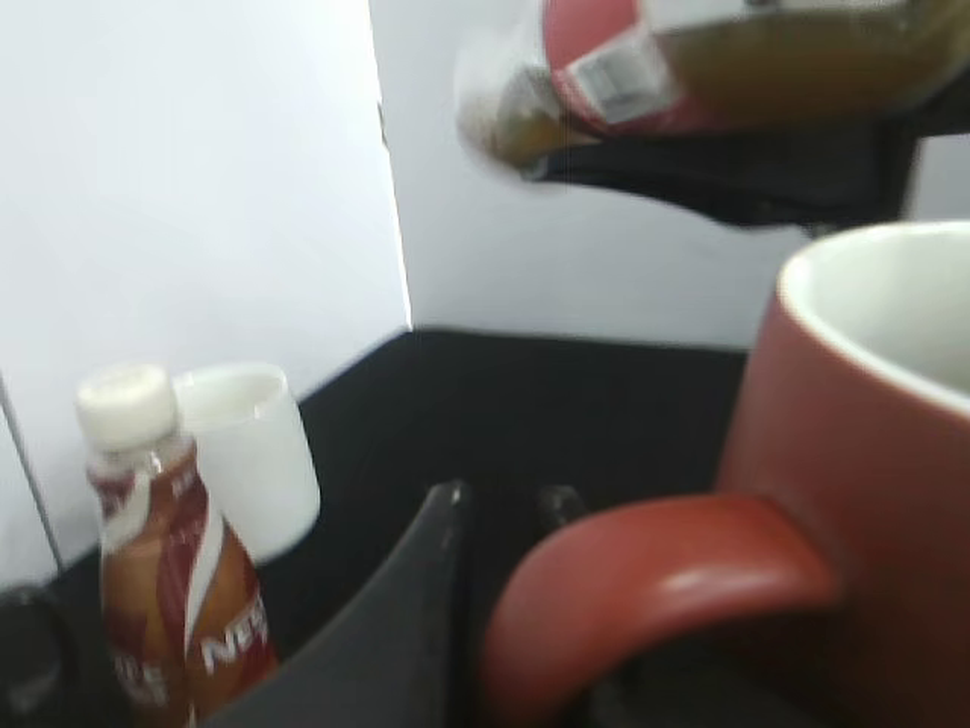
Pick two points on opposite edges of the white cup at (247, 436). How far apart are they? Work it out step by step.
True size ≈ 12.4 cm
Opposite edges: (222, 365), (287, 550)
Size in the image = √((287 - 222)² + (550 - 365)²) = 196 px
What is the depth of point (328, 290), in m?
0.653
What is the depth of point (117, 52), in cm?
45.7
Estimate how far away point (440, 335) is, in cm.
73.0
